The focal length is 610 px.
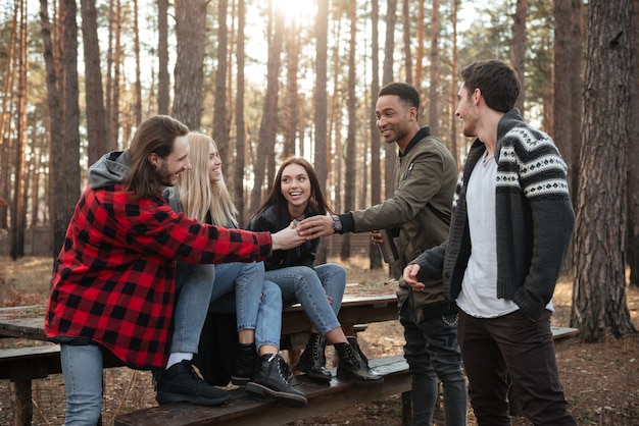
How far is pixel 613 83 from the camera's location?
7.61 metres

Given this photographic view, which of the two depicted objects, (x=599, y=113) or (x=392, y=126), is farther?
(x=599, y=113)

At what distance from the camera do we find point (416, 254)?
3.85 metres

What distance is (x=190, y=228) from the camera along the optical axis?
3041 mm

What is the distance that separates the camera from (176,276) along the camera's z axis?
3352 millimetres

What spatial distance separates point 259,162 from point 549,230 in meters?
17.1

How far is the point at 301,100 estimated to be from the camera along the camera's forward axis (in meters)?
35.5

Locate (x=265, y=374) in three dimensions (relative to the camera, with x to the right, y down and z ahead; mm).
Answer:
(-290, 877, 3309)

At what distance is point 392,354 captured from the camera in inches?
303

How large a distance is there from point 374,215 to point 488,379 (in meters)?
1.21

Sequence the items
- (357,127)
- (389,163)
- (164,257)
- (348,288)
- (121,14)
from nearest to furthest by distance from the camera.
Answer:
(164,257)
(348,288)
(389,163)
(121,14)
(357,127)

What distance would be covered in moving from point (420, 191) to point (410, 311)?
75 centimetres

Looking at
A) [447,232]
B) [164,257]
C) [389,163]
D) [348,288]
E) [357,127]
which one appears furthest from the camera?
[357,127]

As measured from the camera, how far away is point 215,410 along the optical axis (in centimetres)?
305

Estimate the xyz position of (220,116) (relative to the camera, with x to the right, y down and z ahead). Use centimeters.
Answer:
(-299, -293, 1856)

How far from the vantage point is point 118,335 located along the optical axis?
9.65 feet

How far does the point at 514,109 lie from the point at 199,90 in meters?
6.31

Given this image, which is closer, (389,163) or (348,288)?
(348,288)

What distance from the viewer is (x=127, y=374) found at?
7.02 m

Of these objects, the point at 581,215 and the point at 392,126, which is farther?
the point at 581,215

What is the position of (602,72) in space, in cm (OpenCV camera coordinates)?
(354, -175, 763)

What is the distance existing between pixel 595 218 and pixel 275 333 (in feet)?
18.3

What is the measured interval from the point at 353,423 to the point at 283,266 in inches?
78.6
